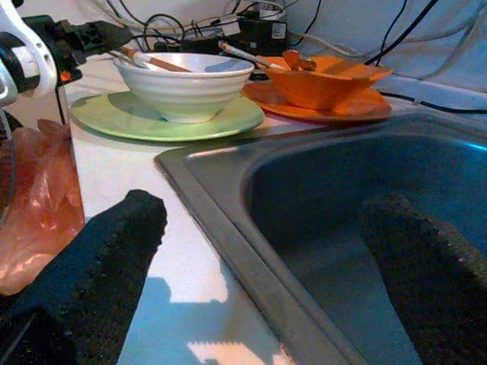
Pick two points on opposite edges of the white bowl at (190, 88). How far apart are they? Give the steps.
Physical span ≈ 12.3 cm
Edge pixels: (127, 85), (239, 91)
Span in the image = √((239 − 127)² + (91 − 85)²) = 112 px
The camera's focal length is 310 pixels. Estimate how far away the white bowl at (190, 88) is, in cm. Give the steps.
Depth = focal length × physical span ÷ span in the image = 310 × 12.3 ÷ 112 = 34.0 cm
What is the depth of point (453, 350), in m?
0.065
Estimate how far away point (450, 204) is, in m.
0.409
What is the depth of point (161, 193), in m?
0.243
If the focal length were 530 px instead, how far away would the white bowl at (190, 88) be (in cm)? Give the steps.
Depth = focal length × physical span ÷ span in the image = 530 × 12.3 ÷ 112 = 58.2 cm
